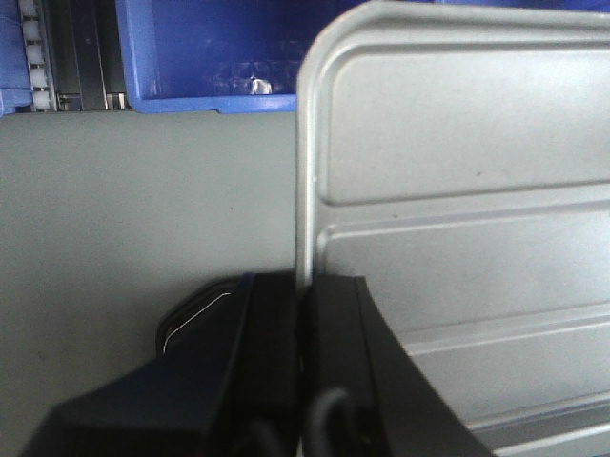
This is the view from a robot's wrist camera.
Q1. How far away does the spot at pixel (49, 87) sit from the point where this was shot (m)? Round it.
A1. 0.80m

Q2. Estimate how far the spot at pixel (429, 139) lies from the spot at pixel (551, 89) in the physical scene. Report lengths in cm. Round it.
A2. 4cm

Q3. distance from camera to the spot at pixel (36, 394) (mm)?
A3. 1155mm

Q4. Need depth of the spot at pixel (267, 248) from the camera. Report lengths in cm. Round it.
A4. 104cm

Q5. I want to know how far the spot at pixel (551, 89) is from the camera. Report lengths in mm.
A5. 131mm

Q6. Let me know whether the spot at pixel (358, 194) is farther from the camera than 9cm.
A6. yes

